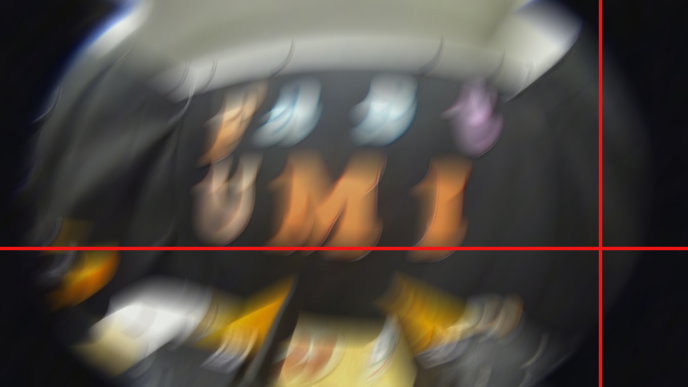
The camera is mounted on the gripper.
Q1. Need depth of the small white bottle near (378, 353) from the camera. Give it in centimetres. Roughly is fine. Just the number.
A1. 33

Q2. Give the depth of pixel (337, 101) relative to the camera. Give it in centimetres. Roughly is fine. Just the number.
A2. 78

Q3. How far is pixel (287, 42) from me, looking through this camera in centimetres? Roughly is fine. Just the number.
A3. 95

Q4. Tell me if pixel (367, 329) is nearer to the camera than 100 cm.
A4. yep

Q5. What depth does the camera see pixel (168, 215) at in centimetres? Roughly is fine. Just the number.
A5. 77

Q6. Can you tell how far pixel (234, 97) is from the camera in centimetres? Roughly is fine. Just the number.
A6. 81

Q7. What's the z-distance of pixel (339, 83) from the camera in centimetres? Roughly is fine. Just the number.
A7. 79

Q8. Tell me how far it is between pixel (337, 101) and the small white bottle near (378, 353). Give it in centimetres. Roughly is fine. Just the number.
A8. 93

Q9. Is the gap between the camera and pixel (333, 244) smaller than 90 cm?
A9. yep

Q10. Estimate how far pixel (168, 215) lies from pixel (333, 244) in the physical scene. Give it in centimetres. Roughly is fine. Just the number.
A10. 83

